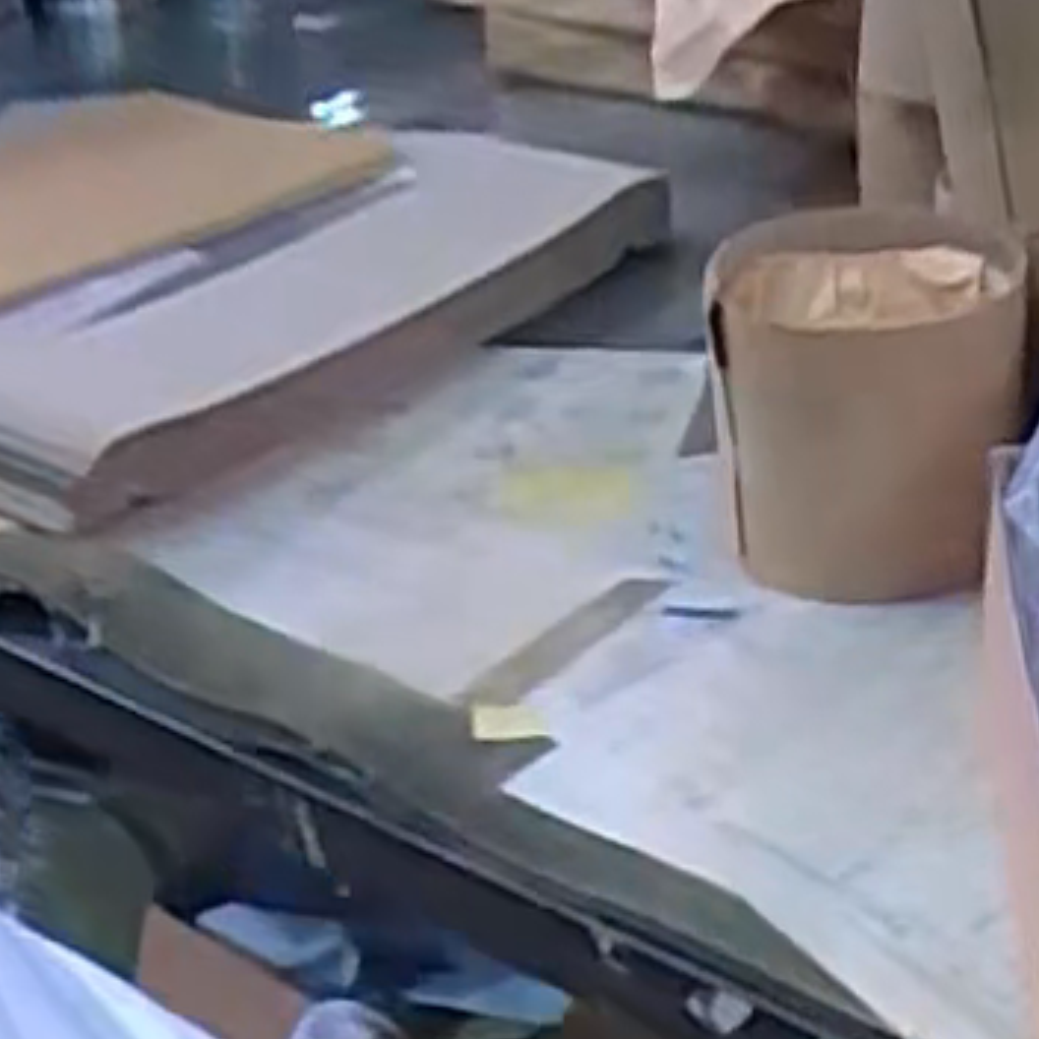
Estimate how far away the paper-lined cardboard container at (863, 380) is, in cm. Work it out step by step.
Edge pixels: (863, 206), (863, 604)
Real span ≈ 16.1 cm
Apparent span = 604 − 206 = 398 px
Focal length ≈ 1880 px
Depth = focal length × real span / apparent span = 1880 × 16.1 / 398 = 76.1 cm
